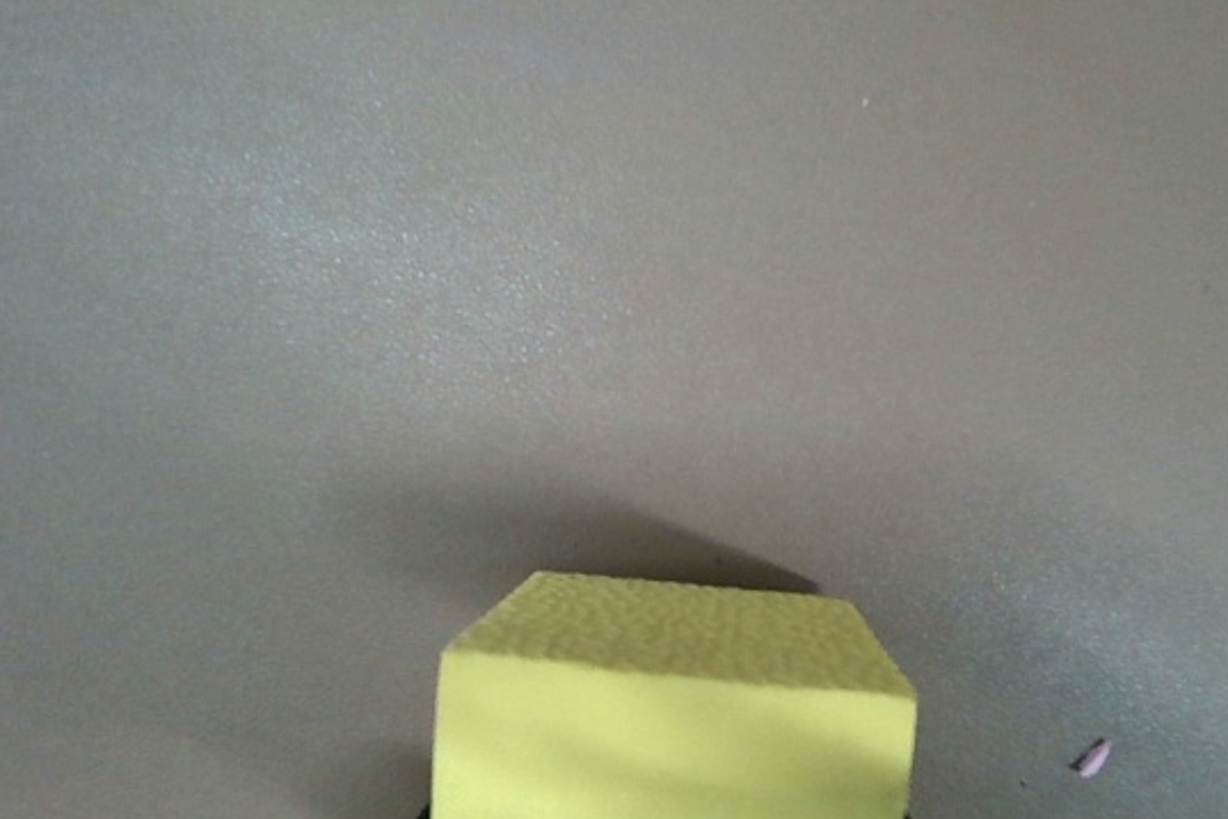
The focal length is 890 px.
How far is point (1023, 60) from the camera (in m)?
0.173
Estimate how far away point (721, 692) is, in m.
0.111
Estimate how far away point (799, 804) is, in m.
0.113
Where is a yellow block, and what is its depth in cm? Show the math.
Pixel: (671, 799)
Edges: (433, 792), (906, 792)
Size in pixels = 906 - 433 = 473 px
Real size ≈ 6.0 cm
Depth = focal length * real size / size in pixels = 890 * 6.0 / 473 = 11.3 cm
